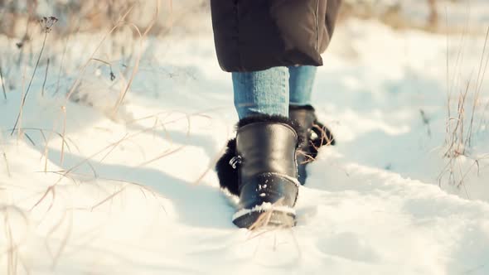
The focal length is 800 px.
The distance of the dry grass blade located at x=30, y=83 from the boot sole located at x=265, y=219 is about 0.51m.
Pixel x=35, y=119 is at a depth of 1.49m.
Along the camera's viewing axis, the black boot located at x=262, y=171 is 1.32m out.
Between pixel x=124, y=115 and pixel x=247, y=145, the nearer to the camera turns out to be pixel x=247, y=145.
The camera is separated from the boot sole located at x=265, y=219 by 1.26m.
Along the camera's viewing axis, the dry grass blade located at x=30, y=83 is 1.43m out.
From where the picture was taken, pixel x=124, y=206 is about 1.26m away.
